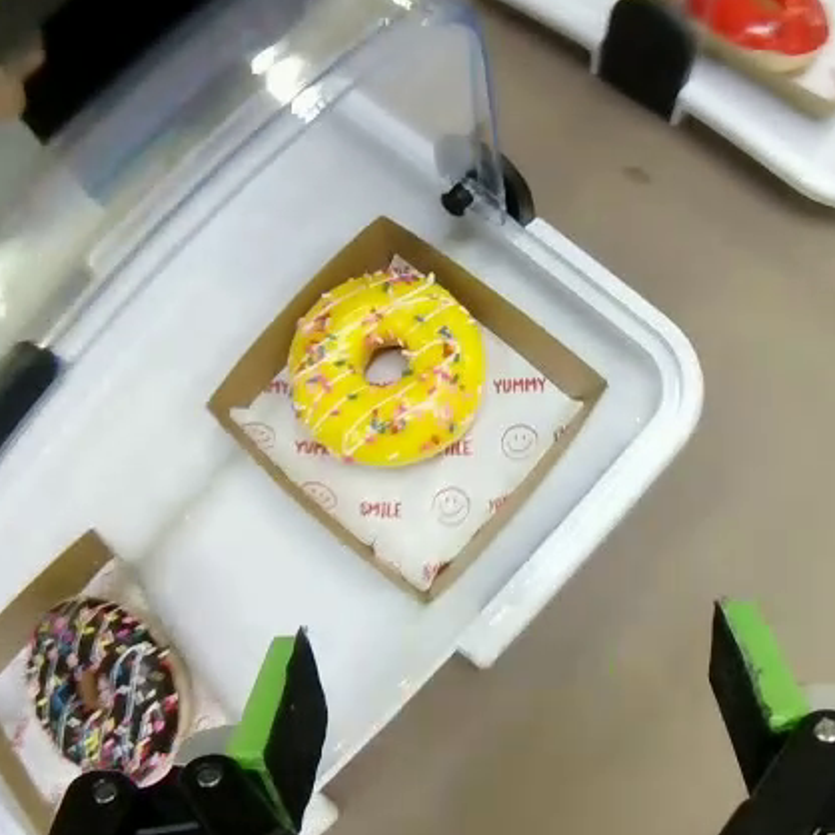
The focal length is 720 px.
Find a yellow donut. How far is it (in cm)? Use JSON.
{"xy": [388, 426], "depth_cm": 31.7}
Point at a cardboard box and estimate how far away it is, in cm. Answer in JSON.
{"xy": [384, 240], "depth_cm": 35.2}
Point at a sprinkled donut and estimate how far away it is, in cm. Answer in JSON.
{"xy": [100, 676], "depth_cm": 29.1}
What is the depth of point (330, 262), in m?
0.342
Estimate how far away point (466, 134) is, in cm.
28.9
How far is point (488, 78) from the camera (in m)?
0.241
